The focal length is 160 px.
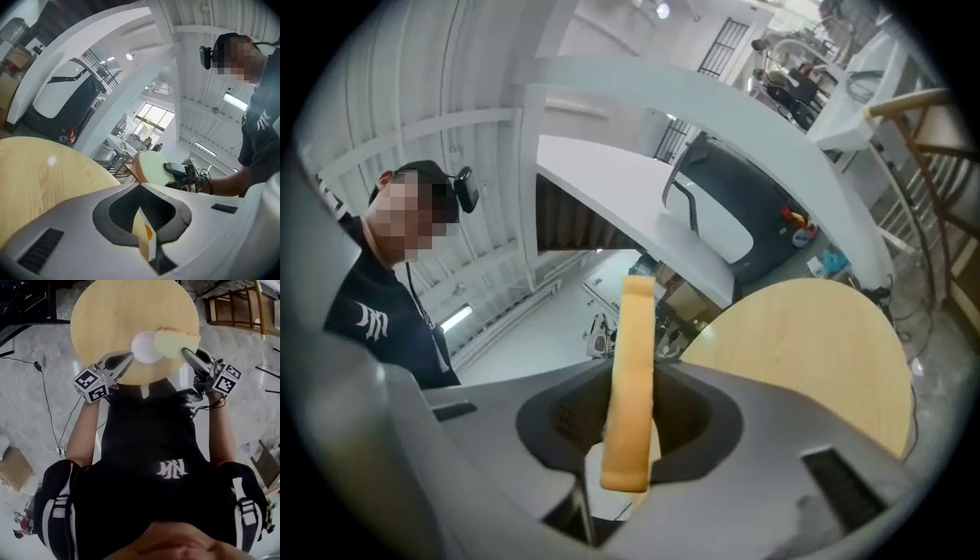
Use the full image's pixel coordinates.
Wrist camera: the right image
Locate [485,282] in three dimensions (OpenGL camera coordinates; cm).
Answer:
(-203.0, -7.5, -185.9)

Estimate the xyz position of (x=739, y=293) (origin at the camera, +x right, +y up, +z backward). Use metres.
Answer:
(0.817, -0.123, -1.110)

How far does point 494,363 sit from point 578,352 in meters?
1.502

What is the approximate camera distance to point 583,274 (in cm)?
385.3

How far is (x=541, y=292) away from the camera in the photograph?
113.10 inches

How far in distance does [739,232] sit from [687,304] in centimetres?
60.1

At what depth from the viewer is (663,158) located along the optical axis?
5.090 meters

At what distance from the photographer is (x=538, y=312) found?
9.650 feet

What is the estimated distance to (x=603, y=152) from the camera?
208.3 centimetres

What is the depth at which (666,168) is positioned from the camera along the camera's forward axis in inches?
111.90

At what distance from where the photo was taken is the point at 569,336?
2.922 m

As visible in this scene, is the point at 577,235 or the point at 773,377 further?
the point at 577,235

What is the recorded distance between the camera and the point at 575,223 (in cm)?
225.4

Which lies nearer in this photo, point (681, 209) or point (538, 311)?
point (681, 209)

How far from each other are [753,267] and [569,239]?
2.387 metres

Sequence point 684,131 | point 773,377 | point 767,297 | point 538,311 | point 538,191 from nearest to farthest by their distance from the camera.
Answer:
point 773,377 → point 767,297 → point 538,191 → point 538,311 → point 684,131

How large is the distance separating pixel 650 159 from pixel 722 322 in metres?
3.449
